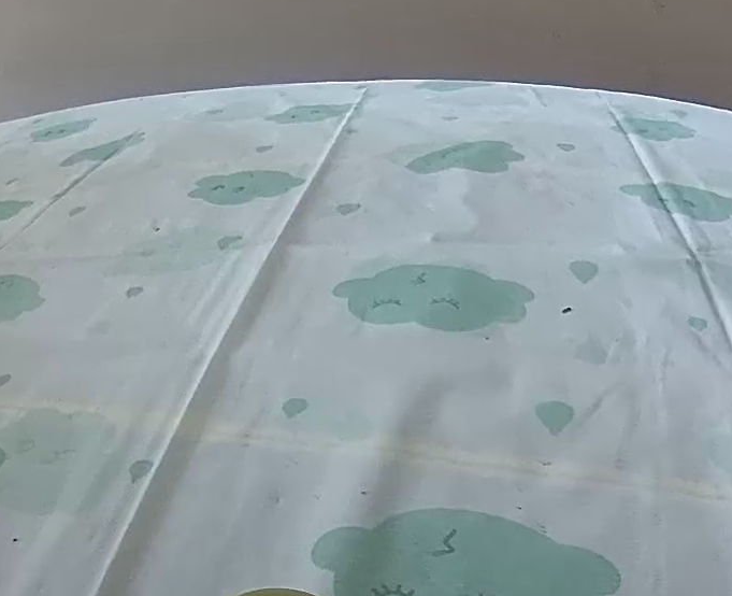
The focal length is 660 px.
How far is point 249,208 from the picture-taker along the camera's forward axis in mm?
332

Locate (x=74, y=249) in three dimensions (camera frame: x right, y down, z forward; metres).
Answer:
(-0.148, -0.031, 0.321)

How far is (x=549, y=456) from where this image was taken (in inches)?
6.90

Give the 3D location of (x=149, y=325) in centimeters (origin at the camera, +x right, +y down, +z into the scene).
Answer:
(-8.3, 0.9, 24.8)

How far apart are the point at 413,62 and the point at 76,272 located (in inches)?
22.15

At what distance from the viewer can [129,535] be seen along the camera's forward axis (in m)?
0.160

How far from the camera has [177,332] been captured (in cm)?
24.1

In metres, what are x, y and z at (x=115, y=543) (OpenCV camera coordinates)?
(-0.067, 0.064, 0.158)

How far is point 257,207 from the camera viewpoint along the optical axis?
331 millimetres

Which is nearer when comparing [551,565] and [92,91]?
[551,565]

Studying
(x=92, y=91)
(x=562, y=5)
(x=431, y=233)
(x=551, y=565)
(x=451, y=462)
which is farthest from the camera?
(x=92, y=91)

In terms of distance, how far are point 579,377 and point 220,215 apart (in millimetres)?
199

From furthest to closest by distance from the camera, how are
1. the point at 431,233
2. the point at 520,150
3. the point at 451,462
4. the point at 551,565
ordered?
the point at 520,150
the point at 431,233
the point at 451,462
the point at 551,565

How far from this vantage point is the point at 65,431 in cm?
20.0

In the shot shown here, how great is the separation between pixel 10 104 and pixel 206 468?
0.929 meters

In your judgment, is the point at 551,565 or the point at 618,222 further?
the point at 618,222

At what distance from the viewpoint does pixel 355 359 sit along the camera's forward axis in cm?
21.7

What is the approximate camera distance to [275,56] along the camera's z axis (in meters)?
0.784

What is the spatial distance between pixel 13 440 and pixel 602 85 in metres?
0.711

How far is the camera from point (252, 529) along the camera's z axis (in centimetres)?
16.0

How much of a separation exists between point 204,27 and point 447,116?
480mm

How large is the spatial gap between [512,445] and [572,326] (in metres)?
0.064

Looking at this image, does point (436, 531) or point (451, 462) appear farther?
point (451, 462)
